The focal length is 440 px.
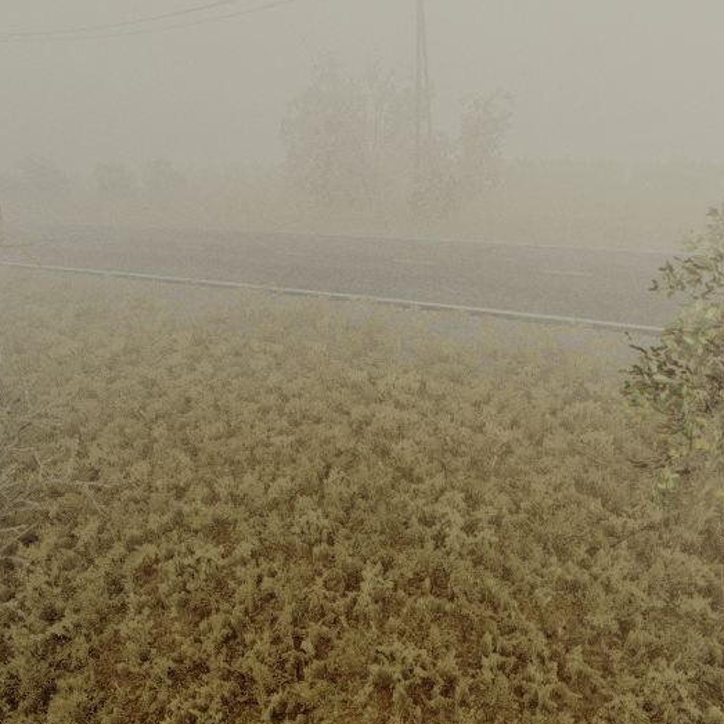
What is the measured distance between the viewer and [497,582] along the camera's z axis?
6588 millimetres

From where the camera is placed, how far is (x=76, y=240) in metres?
25.5

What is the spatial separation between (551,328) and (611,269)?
5181 mm

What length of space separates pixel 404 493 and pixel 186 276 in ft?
49.2

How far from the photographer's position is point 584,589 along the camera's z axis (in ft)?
21.2

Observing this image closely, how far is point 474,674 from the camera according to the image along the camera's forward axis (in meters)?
5.71

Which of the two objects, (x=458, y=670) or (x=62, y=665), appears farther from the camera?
(x=62, y=665)

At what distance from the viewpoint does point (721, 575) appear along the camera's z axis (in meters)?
6.33

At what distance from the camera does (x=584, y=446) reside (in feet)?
29.1

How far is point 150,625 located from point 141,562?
1.39 m

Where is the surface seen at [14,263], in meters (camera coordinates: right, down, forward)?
(-17.33, -4.87, 22.85)

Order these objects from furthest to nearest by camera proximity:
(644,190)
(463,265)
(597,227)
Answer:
(644,190), (597,227), (463,265)

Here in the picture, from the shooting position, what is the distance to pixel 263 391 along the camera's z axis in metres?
11.8

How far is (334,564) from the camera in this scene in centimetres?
686

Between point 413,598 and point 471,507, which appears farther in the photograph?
point 471,507

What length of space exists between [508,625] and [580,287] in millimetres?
12211

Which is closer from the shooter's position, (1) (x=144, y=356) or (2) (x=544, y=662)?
(2) (x=544, y=662)

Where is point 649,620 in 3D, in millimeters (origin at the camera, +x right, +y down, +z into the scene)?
(4093, 3678, 6038)

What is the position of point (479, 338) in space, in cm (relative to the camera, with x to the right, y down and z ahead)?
(352, -68, 1312)

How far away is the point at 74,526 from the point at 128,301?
418 inches

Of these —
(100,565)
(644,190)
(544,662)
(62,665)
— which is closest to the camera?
(544,662)
